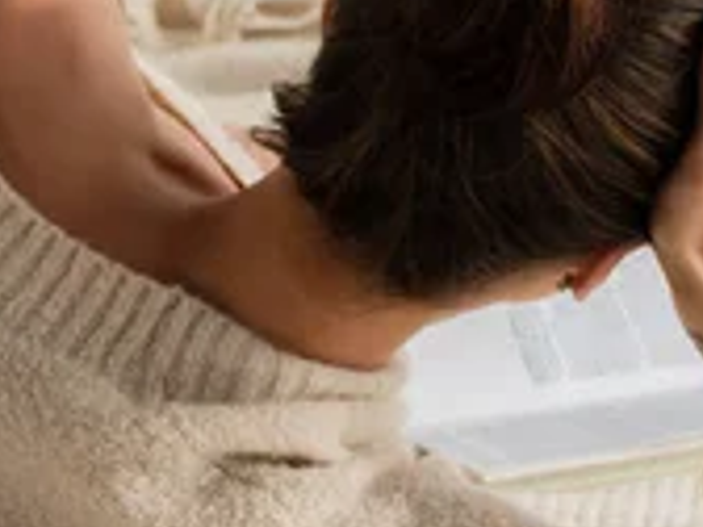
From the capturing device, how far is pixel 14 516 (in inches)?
44.1

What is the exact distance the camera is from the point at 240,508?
105 centimetres

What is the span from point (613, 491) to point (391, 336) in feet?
0.99

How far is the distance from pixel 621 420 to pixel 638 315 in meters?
0.11

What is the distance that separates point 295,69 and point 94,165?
0.84 metres

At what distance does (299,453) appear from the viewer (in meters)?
1.07

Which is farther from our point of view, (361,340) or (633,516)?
(633,516)

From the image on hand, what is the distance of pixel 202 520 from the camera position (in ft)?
3.45

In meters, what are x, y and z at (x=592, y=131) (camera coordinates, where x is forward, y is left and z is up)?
(0.94, -0.07, 0.04)

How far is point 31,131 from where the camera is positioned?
1.12 m

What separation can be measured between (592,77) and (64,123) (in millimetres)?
263

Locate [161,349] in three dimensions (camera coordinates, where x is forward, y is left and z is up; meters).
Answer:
(1.06, 0.07, -0.03)

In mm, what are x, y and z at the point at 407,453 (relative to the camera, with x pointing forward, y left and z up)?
(1122, -20, -69)

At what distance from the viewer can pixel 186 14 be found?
2.09 m

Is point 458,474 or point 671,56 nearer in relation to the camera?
point 671,56

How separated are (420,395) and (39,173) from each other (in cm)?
31

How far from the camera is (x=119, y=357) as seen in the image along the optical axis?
1058mm

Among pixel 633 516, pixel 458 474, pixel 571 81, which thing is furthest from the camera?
pixel 633 516

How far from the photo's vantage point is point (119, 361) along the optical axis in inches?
41.6

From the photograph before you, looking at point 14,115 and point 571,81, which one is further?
point 14,115

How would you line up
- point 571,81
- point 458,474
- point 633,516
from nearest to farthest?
point 571,81 < point 458,474 < point 633,516

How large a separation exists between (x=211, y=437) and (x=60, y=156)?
0.43 feet

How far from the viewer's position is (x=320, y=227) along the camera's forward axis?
102 centimetres
